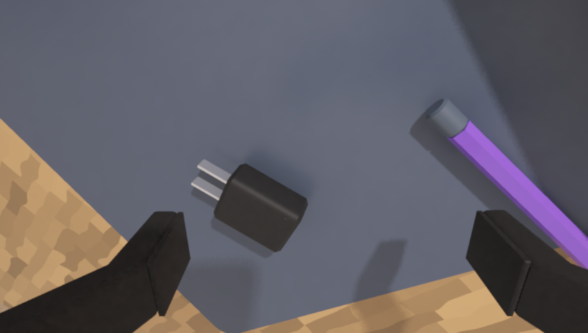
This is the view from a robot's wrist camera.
1. distance from camera to the plug at (254, 204)? No need to be exact.
0.16 m.
2. Could you estimate how far the pencil at (509, 179) is from the camera? No need to be exact.
0.13 m.
3. Under 0.4 m from the camera, the spot at pixel (128, 128)? Answer yes or no.
Yes.
4. Is the distance from the camera to the spot at pixel (243, 130) greater than the distance to the spot at pixel (304, 245)? Answer yes or no.
No.
5. which is nearer, the spot at pixel (217, 282) or the spot at pixel (73, 75)
The spot at pixel (73, 75).
6. Give the range difference of the spot at pixel (1, 219) relative to the spot at pixel (51, 141). No need to be exact.
0.07 m.
7. What's the distance between the plug at (254, 204) and the pencil at (509, 179)? No need to be exact.
0.11 m.
